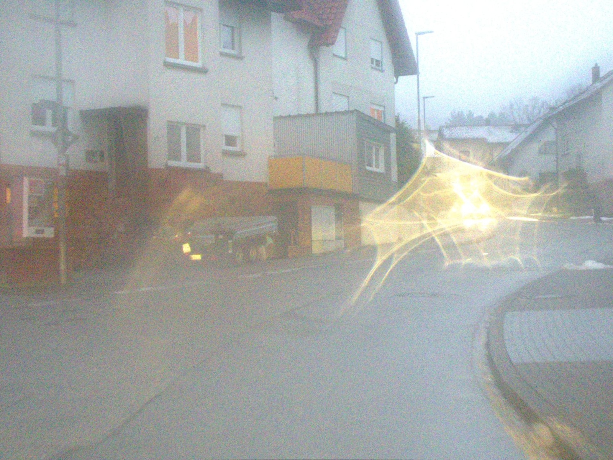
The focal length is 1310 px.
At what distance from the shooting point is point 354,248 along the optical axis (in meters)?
38.0

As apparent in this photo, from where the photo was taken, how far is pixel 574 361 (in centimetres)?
1164

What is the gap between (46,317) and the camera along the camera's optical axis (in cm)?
1673

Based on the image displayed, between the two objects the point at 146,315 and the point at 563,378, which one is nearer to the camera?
the point at 563,378

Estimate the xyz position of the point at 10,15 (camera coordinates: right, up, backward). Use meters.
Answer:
(-6.96, 5.02, -30.91)

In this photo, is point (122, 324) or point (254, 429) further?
point (122, 324)

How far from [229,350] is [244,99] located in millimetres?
25586

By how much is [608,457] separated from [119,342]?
747cm

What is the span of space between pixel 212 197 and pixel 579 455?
89.2 ft

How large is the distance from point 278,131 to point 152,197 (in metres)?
7.58

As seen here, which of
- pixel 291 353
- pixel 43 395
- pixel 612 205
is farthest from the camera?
pixel 612 205

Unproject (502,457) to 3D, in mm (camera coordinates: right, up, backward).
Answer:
(1185, -1365, -7946)

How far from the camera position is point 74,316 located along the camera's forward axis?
665 inches

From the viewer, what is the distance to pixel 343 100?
51810mm

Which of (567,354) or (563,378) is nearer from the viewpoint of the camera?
(563,378)

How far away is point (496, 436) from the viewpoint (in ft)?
28.4

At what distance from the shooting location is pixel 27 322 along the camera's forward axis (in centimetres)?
1584

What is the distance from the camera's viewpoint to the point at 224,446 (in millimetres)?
8308

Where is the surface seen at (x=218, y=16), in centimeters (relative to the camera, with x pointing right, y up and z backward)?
(-234, 566, -3498)

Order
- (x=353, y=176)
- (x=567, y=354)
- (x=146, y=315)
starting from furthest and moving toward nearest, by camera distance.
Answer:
(x=353, y=176), (x=146, y=315), (x=567, y=354)

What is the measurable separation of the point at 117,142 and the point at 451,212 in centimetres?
2509

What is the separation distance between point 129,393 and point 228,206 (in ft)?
80.8

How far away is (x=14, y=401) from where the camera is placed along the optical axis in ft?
32.4
